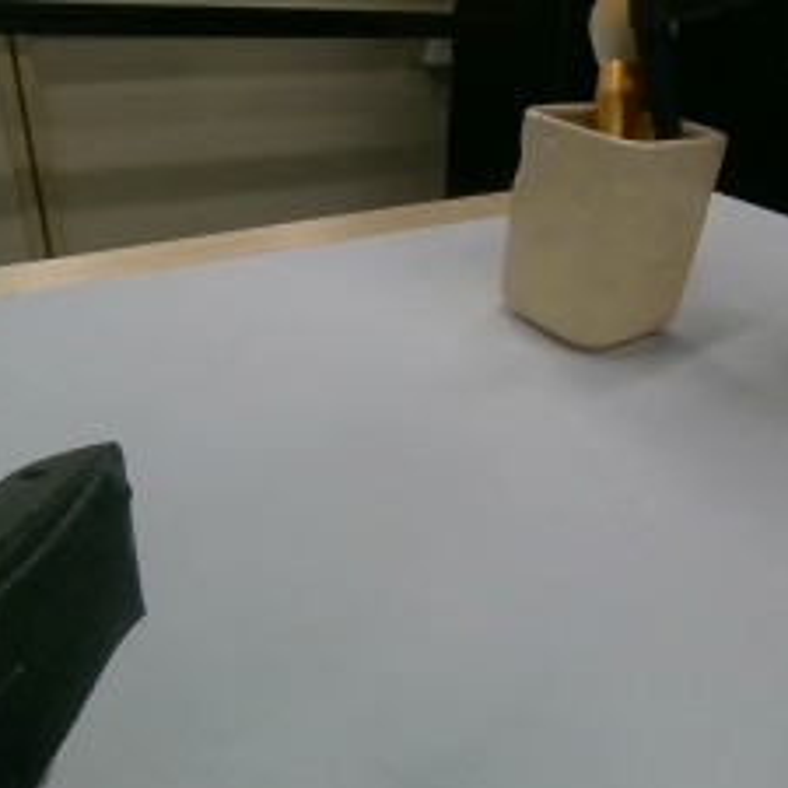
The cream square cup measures 9.7 cm across.
